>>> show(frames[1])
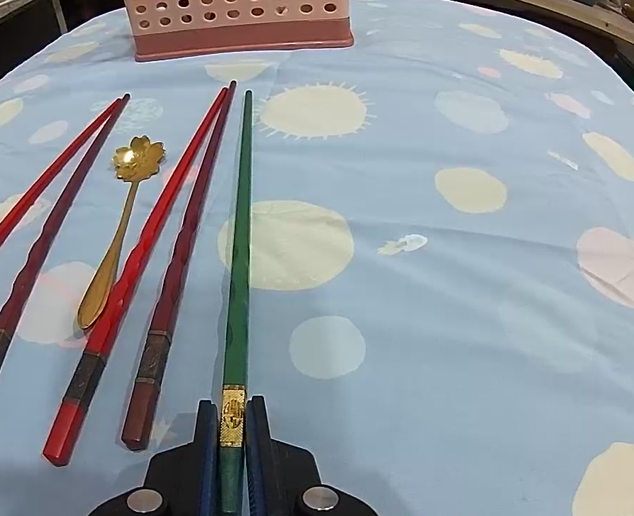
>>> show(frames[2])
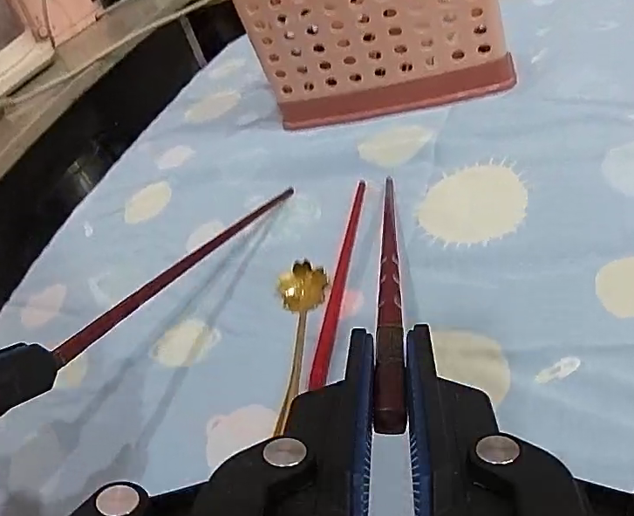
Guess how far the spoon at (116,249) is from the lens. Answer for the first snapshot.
about 0.172 meters

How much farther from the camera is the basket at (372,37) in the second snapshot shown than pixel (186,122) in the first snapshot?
0.111 meters

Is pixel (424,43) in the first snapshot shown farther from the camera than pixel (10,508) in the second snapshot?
yes

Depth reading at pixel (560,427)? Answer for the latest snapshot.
about 0.187 meters

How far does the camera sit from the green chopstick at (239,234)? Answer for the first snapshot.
about 0.175 meters

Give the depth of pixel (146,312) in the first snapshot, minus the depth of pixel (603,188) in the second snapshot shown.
-0.110 meters

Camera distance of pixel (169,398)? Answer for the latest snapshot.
about 0.274 meters

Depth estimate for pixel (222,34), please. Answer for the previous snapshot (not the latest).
about 0.321 meters

